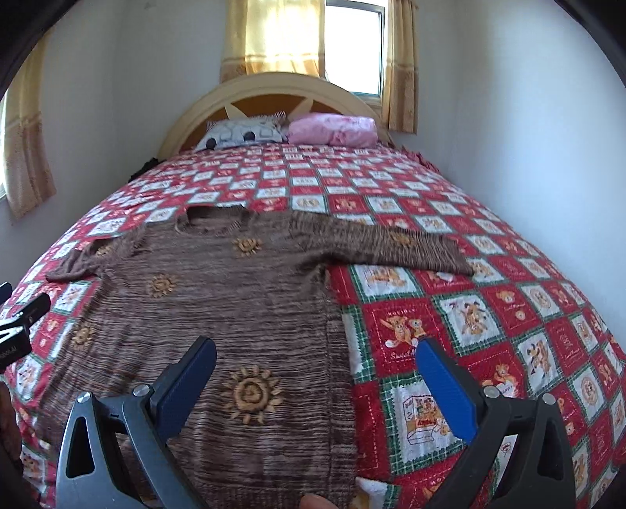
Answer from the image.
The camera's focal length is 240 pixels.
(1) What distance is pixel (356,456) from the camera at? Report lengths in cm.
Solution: 14.0 cm
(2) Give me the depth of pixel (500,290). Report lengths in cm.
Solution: 29.0 cm
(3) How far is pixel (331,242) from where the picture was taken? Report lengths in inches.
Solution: 14.7 in
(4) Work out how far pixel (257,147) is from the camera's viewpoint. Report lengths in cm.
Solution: 122.5 cm
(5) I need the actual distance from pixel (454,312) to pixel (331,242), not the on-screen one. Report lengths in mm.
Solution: 211 mm
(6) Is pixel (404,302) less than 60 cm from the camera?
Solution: yes
